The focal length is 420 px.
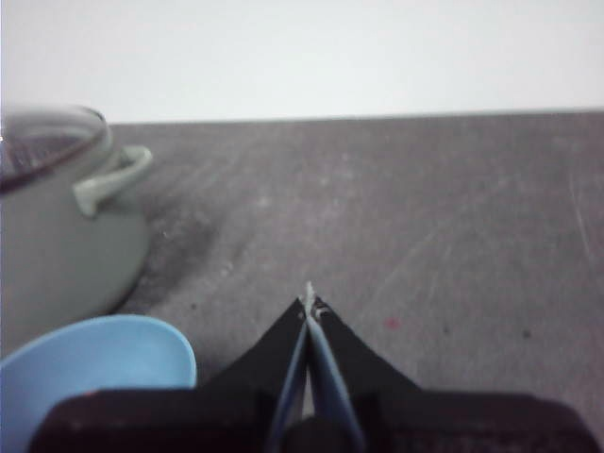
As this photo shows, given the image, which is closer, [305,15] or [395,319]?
[395,319]

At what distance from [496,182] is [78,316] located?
435 mm

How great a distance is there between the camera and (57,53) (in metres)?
0.801

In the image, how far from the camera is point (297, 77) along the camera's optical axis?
74.5 centimetres

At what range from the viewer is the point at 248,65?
29.49 inches

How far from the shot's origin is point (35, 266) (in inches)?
10.54

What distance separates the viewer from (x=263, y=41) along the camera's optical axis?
28.33 inches

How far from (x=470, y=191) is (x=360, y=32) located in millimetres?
352

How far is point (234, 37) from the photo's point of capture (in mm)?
725

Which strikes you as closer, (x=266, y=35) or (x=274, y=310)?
(x=274, y=310)

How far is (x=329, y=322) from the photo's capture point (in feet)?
0.360

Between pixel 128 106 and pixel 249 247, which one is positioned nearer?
pixel 249 247

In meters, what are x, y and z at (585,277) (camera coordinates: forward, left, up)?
(0.336, -0.217, -0.041)

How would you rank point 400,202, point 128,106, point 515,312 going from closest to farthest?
point 515,312
point 400,202
point 128,106

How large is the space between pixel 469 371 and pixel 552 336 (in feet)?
0.222

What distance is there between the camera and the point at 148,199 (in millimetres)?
537

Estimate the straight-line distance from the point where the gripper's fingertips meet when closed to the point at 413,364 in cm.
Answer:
17.4

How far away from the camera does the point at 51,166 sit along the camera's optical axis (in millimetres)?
272

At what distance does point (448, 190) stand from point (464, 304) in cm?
19.3

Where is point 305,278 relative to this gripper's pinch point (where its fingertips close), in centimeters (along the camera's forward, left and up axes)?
(23.6, 0.4, -2.1)

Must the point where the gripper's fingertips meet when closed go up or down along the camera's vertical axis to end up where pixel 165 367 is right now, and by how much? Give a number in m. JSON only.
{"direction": "down", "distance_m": 0.059}

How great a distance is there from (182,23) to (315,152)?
343 mm

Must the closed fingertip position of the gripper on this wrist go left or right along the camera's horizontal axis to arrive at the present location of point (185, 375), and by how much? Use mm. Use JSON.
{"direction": "left", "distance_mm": 68}

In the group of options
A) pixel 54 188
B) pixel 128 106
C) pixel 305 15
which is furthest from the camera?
pixel 128 106

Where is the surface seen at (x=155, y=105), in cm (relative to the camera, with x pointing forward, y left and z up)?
(82.8, 29.9, 23.3)

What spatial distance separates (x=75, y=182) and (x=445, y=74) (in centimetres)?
59.5

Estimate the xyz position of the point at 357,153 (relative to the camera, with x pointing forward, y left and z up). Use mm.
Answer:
(607, -68, 103)
